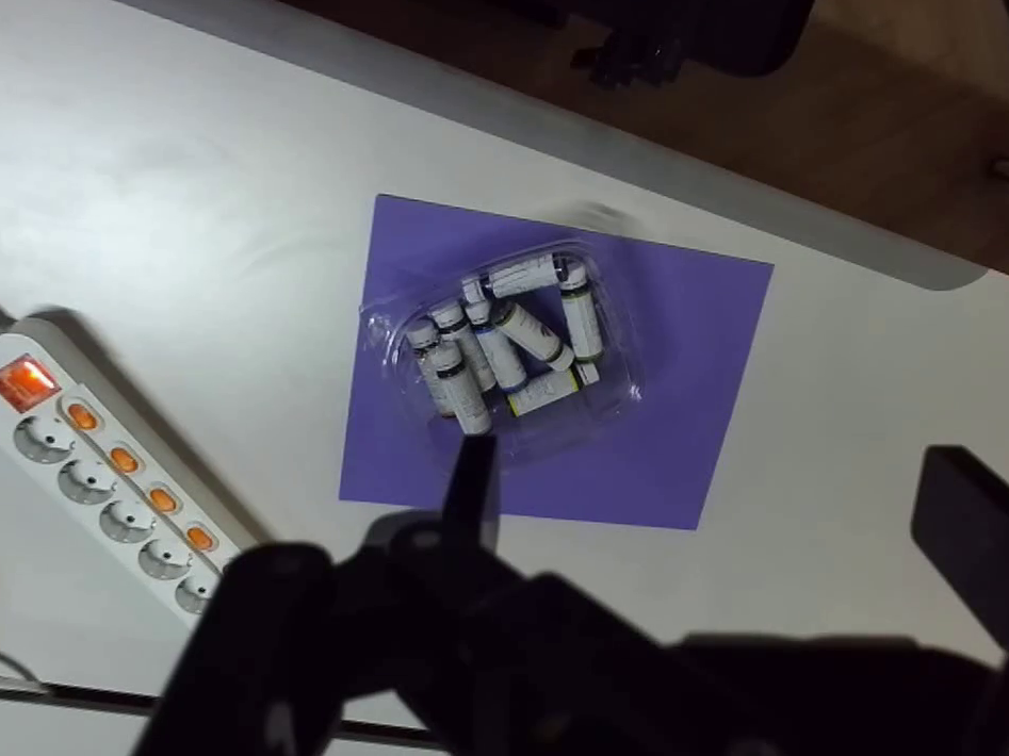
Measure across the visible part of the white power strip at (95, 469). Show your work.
Real size ≈ 8.4 cm
Endpoints: (60, 503), (145, 423)
Size in the image = sqrt((145 - 60)^2 + (503 - 423)^2) = 117 px
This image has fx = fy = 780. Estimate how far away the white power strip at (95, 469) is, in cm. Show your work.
Distance = focal length * real size / size in the image = 780 * 8.4 / 117 = 56.0 cm
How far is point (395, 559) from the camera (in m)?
0.111
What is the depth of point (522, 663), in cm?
8.7
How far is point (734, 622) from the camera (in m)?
0.793
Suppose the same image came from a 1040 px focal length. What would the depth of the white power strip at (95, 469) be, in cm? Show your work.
Distance = focal length * real size / size in the image = 1040 * 8.4 / 117 = 74.7 cm
